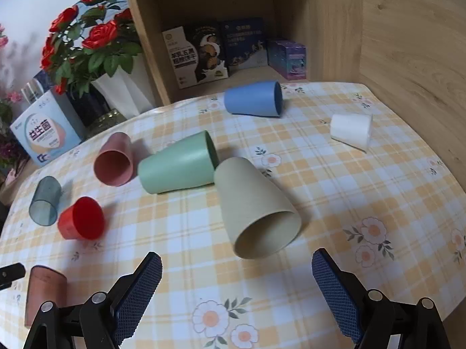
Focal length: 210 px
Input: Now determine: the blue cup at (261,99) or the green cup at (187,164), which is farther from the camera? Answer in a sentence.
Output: Between the blue cup at (261,99) and the green cup at (187,164), the more distant from the lens is the blue cup.
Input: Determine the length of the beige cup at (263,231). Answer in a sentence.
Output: At its longest, the beige cup at (263,231) measures roughly 116 millimeters.
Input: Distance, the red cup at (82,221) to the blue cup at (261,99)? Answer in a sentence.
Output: As the crow flies, the red cup at (82,221) to the blue cup at (261,99) is 358 millimeters.
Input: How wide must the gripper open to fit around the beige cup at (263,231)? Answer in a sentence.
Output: The width of the beige cup at (263,231) is 63 millimeters.
